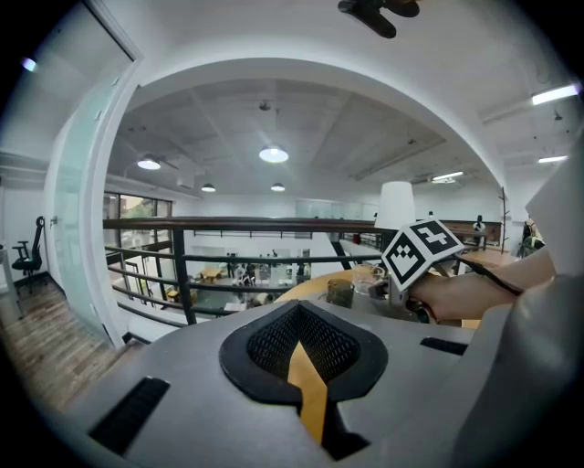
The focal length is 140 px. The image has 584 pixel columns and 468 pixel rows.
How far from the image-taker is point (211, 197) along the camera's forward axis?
504.3 centimetres

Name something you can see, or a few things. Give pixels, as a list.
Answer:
- glass partition [73,206]
- office chair [28,252]

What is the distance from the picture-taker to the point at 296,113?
252.6 centimetres

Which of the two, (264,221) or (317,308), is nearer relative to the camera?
(317,308)

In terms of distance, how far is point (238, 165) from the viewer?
451.8cm

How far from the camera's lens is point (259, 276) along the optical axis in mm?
5138

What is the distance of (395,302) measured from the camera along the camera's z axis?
0.163 m

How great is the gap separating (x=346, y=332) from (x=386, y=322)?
0.027 metres

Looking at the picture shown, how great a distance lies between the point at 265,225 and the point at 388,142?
4468 mm

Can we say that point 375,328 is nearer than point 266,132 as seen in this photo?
Yes

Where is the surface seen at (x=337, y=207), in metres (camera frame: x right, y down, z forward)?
(1.862, -1.209, 6.095)

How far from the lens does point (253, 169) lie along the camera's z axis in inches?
184.20

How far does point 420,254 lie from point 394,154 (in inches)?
208.62

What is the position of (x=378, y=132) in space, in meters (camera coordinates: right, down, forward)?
(2.137, -2.649, 2.820)

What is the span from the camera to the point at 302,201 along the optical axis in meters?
5.824

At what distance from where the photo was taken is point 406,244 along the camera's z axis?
0.499 feet

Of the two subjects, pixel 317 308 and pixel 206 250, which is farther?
pixel 206 250

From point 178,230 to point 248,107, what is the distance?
3.025 m
